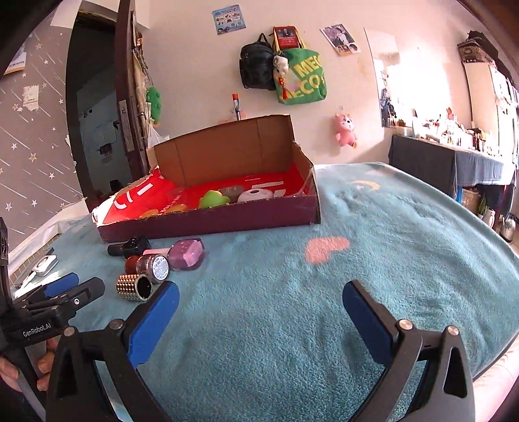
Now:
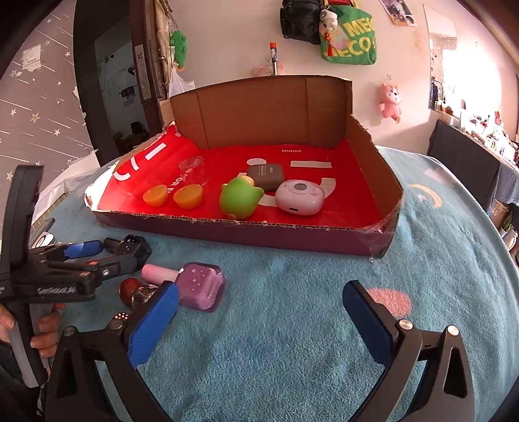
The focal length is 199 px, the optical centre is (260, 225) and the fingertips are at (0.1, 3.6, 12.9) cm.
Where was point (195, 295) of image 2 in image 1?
[183, 255]
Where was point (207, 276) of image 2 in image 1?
[192, 243]
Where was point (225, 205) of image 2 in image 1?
[202, 206]
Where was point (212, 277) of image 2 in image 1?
[195, 243]
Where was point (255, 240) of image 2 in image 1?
[224, 225]
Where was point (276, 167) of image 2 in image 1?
[238, 187]
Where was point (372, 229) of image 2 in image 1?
[298, 193]
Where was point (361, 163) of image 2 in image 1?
[300, 171]
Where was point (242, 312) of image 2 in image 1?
[218, 265]
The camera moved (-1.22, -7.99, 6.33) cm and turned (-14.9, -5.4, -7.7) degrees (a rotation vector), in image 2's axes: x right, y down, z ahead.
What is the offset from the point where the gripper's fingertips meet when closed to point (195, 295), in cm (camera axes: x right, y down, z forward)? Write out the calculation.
In image 1: (183, 255)
Lens distortion: small
Without the rotation = (183, 255) rotated by (14.9, 5.4, 7.7) degrees = (204, 194)
Parallax in y = 194 - 295 = -101 px
Pixels from centre = 194 - 225 = -31 px
Depth = (focal length * move down - pixels from centre * move ahead) / parallax = (199 * (-7.99) - (-31) * 6.33) / (-101) = (-1590.01 - (-196.23)) / (-101) = -1393.78 / (-101) = 13.8 cm
Right of the camera: about -4.8 cm
Down from the camera: about 5.2 cm
Offset = (right, down, depth) - fingertips = (-4.8, 5.2, 13.8) - (0.1, 3.6, 12.9) = (-4.9, 1.6, 0.9) cm
If I closed now, would that point be between the fingertips? maybe
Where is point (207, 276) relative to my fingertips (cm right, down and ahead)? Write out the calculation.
In image 1: (192, 243)
Lens distortion: small
Without the rotation = (192, 243) rotated by (14.9, 5.4, 7.7) degrees = (213, 183)
Parallax in y = 183 - 276 = -93 px
Pixels from centre = 183 - 225 = -42 px
Depth = (focal length * move down - pixels from centre * move ahead) / parallax = (199 * (-7.99) - (-42) * 6.33) / (-93) = (-1590.01 - (-265.86)) / (-93) = -1324.15 / (-93) = 14.2 cm
Right of the camera: about -3.9 cm
Down from the camera: about 3.8 cm
Offset = (right, down, depth) - fingertips = (-3.9, 3.8, 14.2) - (0.1, 3.6, 12.9) = (-4.0, 0.2, 1.3) cm
If I closed now, would that point be between the fingertips? maybe
